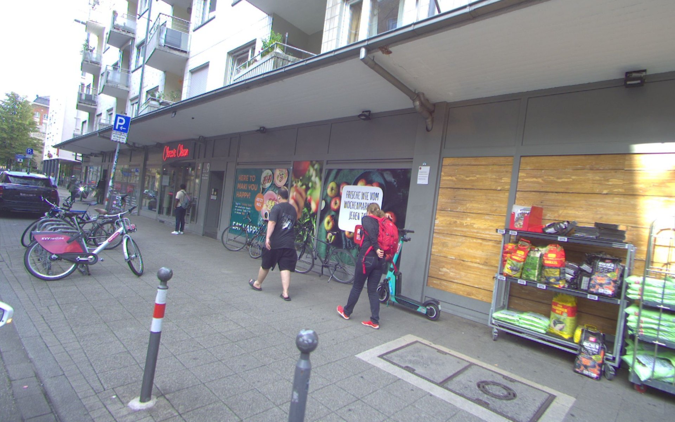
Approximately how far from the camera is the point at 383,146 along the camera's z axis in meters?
6.80

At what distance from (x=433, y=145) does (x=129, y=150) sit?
57.8 ft

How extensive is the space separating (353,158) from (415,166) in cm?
164

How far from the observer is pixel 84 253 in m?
5.46

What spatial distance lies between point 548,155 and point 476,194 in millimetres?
1101

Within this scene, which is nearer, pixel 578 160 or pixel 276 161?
pixel 578 160

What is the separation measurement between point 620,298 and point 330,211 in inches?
205

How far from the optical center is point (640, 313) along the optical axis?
3.48 m

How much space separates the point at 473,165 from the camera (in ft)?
18.1

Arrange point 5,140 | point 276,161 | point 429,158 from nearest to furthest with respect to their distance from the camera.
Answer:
1. point 429,158
2. point 276,161
3. point 5,140

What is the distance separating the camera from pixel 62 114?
39.0 m

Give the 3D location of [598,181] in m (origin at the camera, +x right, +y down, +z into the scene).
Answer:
(3.31, -0.48, 4.42)

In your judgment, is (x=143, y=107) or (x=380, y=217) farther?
(x=143, y=107)

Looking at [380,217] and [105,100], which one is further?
[105,100]

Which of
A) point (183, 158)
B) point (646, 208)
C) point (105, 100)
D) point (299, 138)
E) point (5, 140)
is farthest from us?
point (5, 140)

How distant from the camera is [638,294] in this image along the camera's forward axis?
3.48 metres

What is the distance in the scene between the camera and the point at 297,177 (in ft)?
28.3

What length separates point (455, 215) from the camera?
569 cm

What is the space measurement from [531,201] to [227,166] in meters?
9.05

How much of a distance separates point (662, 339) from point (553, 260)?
1.16m

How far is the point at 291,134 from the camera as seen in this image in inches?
351

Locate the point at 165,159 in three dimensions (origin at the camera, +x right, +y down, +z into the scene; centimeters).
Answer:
(-739, -249, 1479)

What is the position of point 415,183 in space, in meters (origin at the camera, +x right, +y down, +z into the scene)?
(1.35, -0.64, 6.13)
